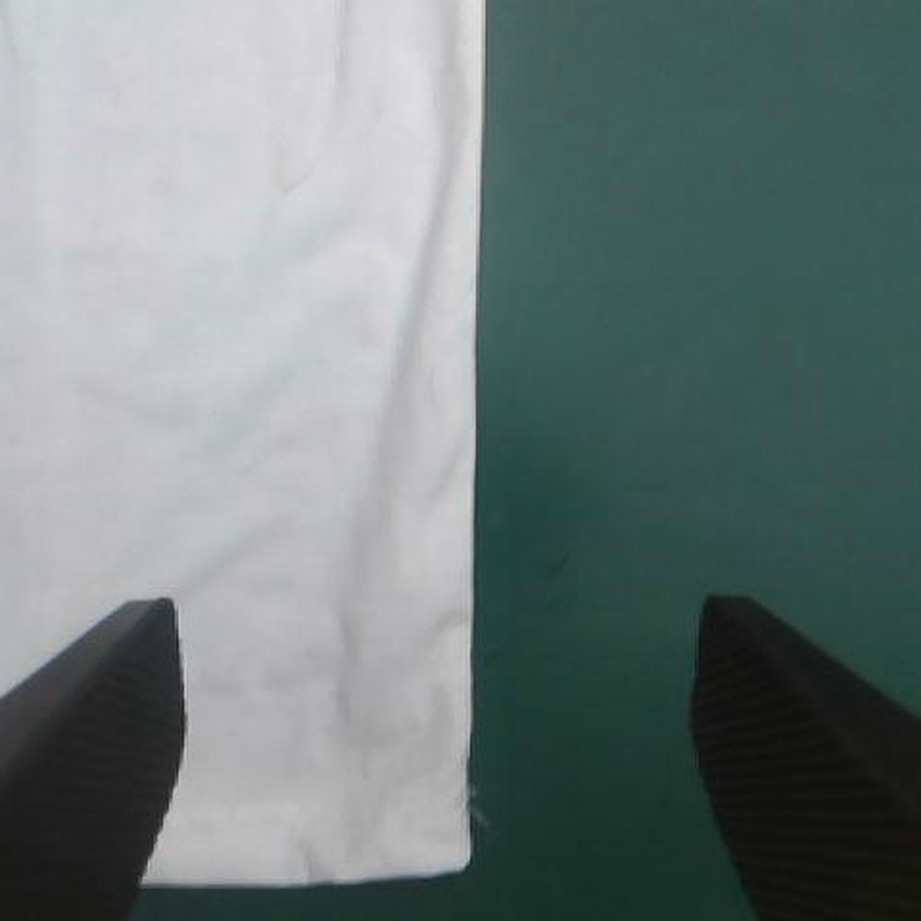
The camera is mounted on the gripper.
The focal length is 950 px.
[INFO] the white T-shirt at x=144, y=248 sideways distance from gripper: Left: 8 cm.
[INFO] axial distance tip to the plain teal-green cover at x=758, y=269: 16 cm.
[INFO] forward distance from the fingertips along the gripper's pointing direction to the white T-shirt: 16 cm.
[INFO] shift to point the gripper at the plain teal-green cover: Right: 9 cm; up: 2 cm.
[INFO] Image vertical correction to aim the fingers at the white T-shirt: Up.
